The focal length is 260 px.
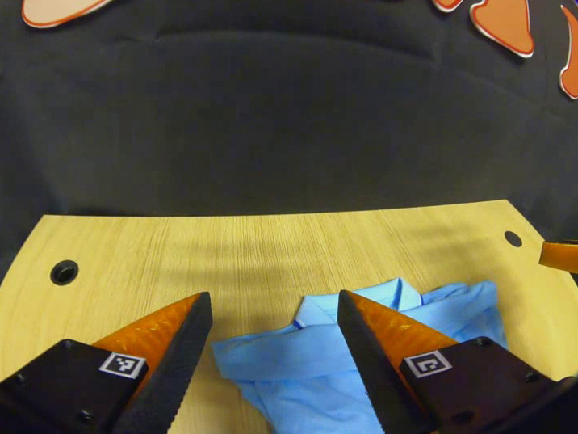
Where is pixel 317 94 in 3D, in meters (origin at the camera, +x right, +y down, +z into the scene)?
(0.033, -0.148, 0.247)

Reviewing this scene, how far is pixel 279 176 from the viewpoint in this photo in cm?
33.9

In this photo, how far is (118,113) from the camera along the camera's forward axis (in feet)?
0.72

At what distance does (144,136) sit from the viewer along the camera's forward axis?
0.25 m

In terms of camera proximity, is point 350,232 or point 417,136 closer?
point 417,136

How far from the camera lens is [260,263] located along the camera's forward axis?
33.8 centimetres

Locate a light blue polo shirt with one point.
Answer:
(316, 393)

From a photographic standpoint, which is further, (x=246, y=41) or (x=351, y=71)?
(x=351, y=71)

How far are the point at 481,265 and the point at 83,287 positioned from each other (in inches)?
24.35

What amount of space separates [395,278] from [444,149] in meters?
0.24

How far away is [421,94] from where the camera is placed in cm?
27.0

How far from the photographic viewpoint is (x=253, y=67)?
0.21 m

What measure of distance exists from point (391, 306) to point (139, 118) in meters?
0.39

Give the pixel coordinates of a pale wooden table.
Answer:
(258, 254)

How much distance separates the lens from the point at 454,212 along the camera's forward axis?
455mm

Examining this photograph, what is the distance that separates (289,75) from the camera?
0.735 feet

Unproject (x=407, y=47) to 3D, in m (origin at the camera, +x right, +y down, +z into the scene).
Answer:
(0.138, -0.210, 0.207)

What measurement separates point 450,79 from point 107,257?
1.826 feet
